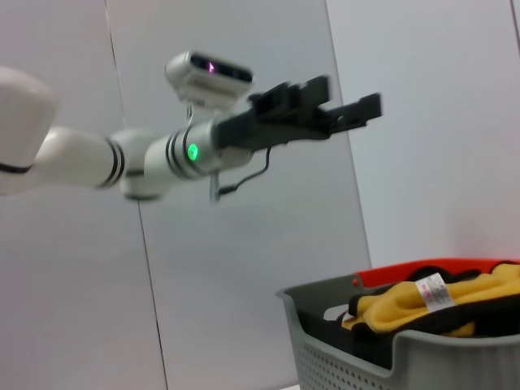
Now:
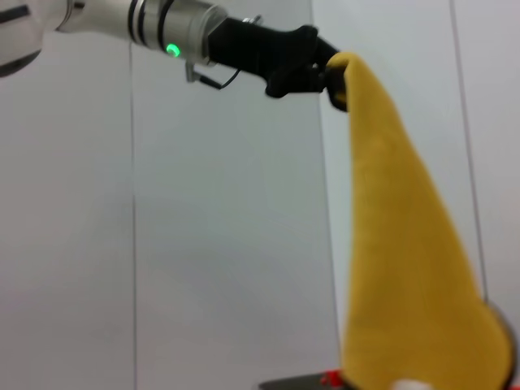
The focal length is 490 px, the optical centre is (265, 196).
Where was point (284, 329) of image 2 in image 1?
[306, 238]
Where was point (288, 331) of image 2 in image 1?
[310, 240]
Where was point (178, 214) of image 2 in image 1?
[174, 125]
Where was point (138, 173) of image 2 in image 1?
[123, 82]
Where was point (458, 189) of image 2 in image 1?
[496, 45]
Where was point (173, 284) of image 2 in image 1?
[179, 201]
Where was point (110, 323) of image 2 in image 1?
[116, 248]
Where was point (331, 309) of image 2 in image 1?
[355, 212]
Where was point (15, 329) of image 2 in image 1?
[12, 263]
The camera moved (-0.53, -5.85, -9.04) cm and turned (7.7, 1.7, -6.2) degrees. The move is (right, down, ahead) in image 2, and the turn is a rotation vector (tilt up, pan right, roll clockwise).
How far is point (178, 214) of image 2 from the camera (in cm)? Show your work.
In image 1: (174, 125)
Lens distortion: small
Without the rotation = (174, 125) rotated by (-7.7, -1.7, 6.2) degrees = (165, 181)
Shift in y = 181 - 214 = -33 px
Pixels from centre = 181 - 196 = -15 px
Depth = (focal length * move down - pixels from centre * move ahead) / shift = (490 * (-5.85) - (-15) * (-9.04)) / (-33) = (-2866.5 - 135.6) / (-33) = -3002.1 / (-33) = 91.0 cm
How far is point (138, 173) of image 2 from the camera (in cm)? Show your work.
In image 1: (123, 82)
Lens distortion: small
Without the rotation = (123, 82) rotated by (-7.7, -1.7, 6.2) degrees = (120, 134)
Shift in y = 134 - 173 = -39 px
Pixels from centre = 134 - 196 = -62 px
Depth = (focal length * move down - pixels from centre * move ahead) / shift = (490 * (-5.85) - (-62) * (-9.04)) / (-39) = (-2866.5 - 560.48) / (-39) = -3426.98 / (-39) = 87.9 cm
